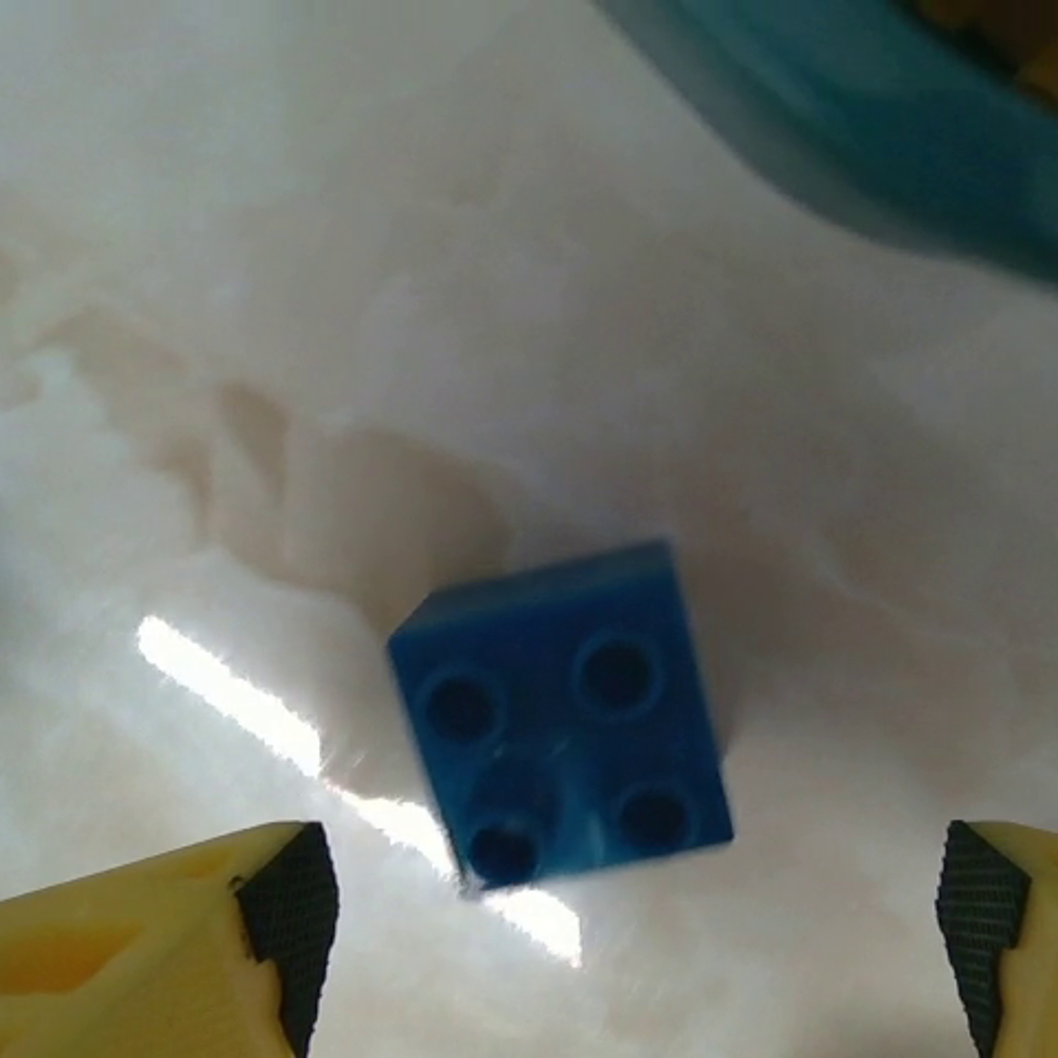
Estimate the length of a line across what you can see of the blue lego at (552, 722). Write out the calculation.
Physical size ≈ 3.0 cm
Edge pixels: (419, 753), (703, 689)
Size in the image = sqrt((703 - 419)^2 + (753 - 689)^2) = 291 px
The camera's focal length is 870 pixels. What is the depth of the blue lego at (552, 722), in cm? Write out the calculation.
Distance = focal length * physical size / size in the image = 870 * 3.0 / 291 = 9.0 cm
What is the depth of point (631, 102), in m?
0.098
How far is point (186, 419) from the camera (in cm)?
10.5
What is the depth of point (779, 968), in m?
0.119
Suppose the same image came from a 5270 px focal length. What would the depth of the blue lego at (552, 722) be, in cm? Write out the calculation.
Distance = focal length * physical size / size in the image = 5270 * 3.0 / 291 = 54.3 cm
